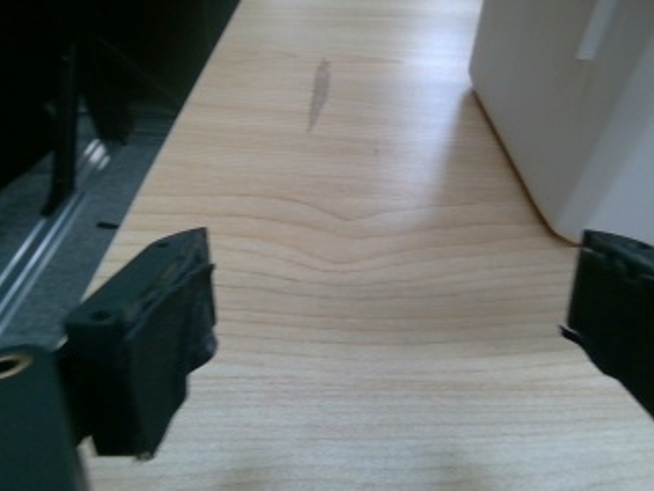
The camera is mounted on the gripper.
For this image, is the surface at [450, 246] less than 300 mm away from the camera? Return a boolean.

true

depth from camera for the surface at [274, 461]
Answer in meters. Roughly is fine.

about 0.12 m

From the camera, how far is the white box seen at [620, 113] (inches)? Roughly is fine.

about 5 in

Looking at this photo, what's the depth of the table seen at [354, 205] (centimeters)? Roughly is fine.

about 19 cm

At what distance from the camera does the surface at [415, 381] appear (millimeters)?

about 137 mm

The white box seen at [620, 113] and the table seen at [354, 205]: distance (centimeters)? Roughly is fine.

about 10 cm

